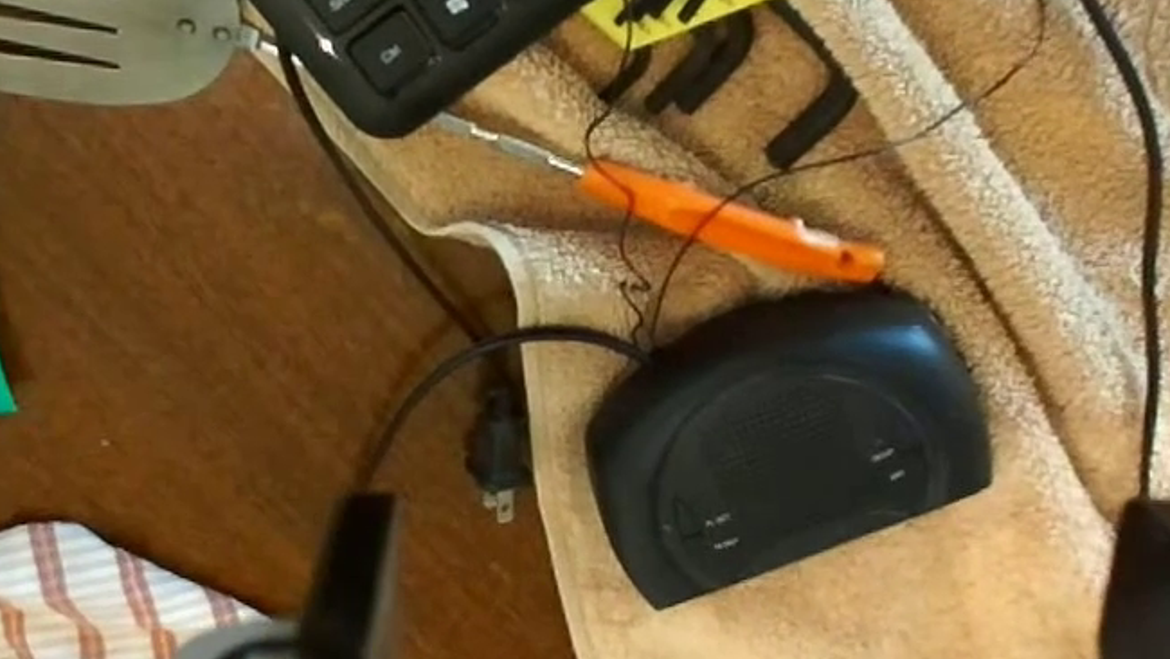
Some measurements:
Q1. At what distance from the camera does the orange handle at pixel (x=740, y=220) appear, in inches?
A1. 16.8

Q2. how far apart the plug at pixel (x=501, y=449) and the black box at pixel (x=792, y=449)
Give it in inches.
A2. 4.0

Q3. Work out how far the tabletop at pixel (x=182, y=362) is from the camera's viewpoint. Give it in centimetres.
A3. 46.8

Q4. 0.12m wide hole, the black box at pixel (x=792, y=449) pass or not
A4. Yes.

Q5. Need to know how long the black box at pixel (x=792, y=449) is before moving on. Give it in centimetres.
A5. 13.3

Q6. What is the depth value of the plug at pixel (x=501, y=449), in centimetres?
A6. 47.2

